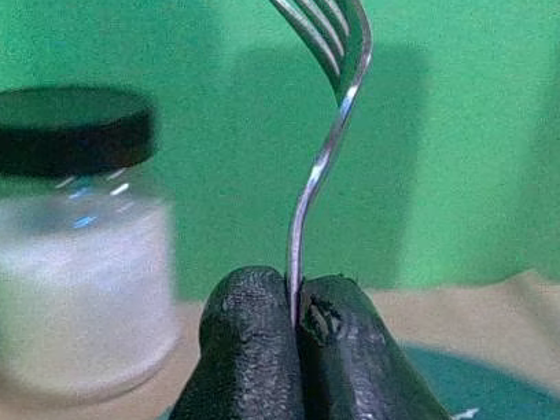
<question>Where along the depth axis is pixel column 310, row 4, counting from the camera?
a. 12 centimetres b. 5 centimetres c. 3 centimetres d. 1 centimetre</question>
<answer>a. 12 centimetres</answer>
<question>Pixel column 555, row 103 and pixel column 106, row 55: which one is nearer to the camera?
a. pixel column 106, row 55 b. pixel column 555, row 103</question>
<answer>a. pixel column 106, row 55</answer>
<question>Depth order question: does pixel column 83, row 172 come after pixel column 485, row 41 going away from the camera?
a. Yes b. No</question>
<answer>b. No</answer>
